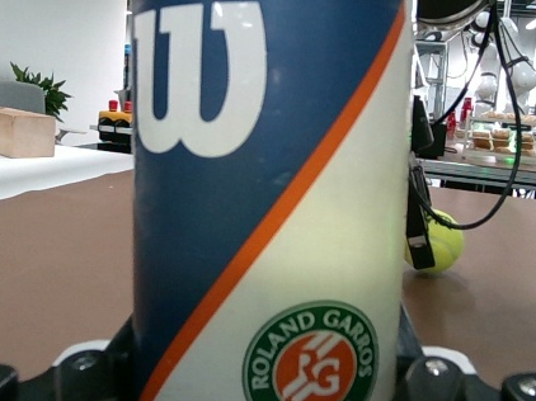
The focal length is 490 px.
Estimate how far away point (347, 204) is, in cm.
9.8
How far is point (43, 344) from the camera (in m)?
0.32
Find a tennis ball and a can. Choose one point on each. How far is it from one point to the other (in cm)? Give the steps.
Tennis ball: pixel (446, 240), depth ~ 50.1 cm
Can: pixel (273, 39), depth ~ 9.0 cm
Gap in the image plane ~ 18.9 cm
Depth gap = 50.1 - 9.0 = 41.1 cm
Total distance = sqrt(gap in the image plane**2 + depth gap**2) = sqrt(18.9**2 + 41.1**2) = 45.2 cm
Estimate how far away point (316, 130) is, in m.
0.09
